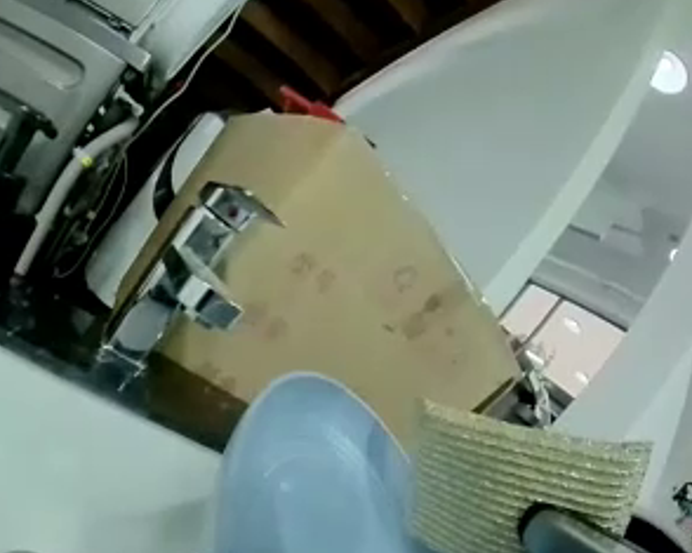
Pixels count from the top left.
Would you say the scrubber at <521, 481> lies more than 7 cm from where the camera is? yes
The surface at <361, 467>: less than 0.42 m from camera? yes
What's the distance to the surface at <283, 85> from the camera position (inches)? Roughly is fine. 79 in
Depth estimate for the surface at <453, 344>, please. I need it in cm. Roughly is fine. 52 cm
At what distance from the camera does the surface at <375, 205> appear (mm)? 393 mm
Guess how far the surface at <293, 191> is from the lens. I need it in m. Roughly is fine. 0.36 m
